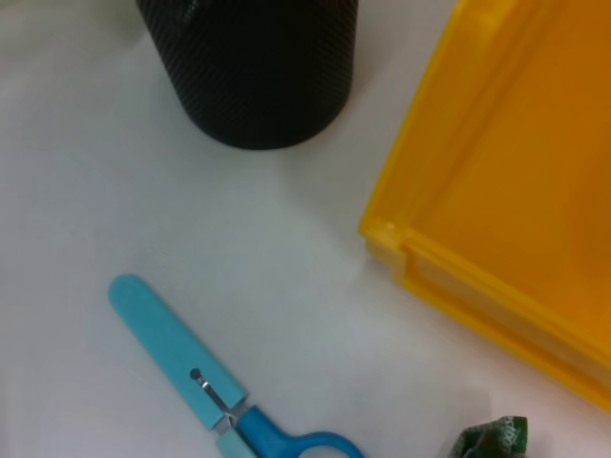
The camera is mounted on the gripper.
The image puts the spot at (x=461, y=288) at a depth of 0.180 meters.
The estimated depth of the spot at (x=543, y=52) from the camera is 0.255 meters.
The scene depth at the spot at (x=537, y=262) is 0.226 meters.
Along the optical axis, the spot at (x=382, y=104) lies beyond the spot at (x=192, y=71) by 0.046 meters.
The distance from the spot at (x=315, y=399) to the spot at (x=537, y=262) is 0.100 meters.
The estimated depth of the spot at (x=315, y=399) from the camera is 0.213 meters.
